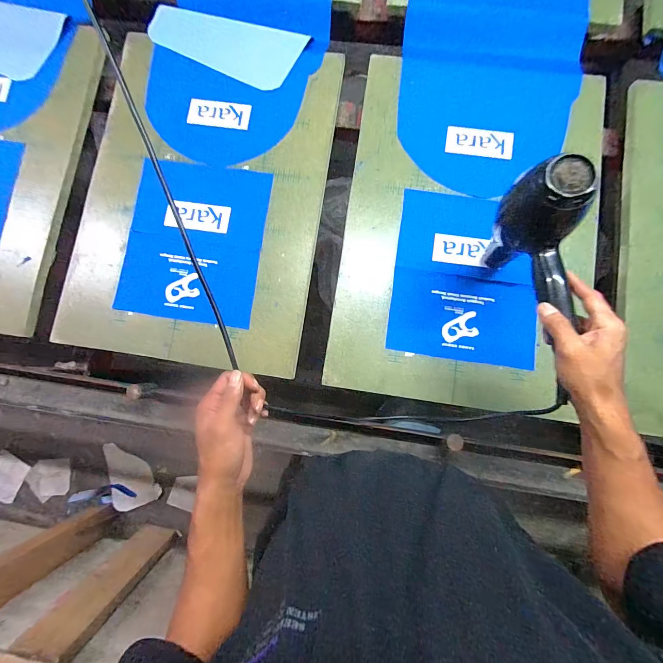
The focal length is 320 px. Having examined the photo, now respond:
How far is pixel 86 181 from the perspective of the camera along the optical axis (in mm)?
647

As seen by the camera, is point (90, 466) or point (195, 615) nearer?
point (195, 615)

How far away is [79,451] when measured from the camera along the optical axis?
133.3cm

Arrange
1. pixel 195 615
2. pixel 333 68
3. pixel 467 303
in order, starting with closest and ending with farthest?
pixel 195 615 < pixel 467 303 < pixel 333 68

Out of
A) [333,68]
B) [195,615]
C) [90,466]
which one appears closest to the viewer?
[195,615]

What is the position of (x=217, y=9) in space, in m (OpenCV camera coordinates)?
(-0.240, -0.677, 0.679)

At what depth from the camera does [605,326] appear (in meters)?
0.338

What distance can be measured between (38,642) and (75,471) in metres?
0.710

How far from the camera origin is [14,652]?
2.326 feet

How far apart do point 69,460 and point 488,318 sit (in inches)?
65.03

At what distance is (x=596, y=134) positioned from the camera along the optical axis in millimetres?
584

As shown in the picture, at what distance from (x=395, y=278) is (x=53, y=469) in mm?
1626

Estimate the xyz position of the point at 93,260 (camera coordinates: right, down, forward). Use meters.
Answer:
(-0.444, -0.133, 0.601)

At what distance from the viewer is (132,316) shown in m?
0.593

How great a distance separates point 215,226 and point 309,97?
31.0cm

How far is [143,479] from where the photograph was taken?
1313 mm

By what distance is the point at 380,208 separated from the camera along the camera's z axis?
1.956 feet

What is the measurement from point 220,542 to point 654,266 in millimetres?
782

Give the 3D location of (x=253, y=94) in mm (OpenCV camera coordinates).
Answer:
(-154, -468, 637)

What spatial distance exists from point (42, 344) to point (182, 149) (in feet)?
1.505

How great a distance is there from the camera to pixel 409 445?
21.81 inches

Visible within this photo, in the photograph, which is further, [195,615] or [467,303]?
[467,303]

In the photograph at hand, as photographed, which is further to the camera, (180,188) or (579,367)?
(180,188)
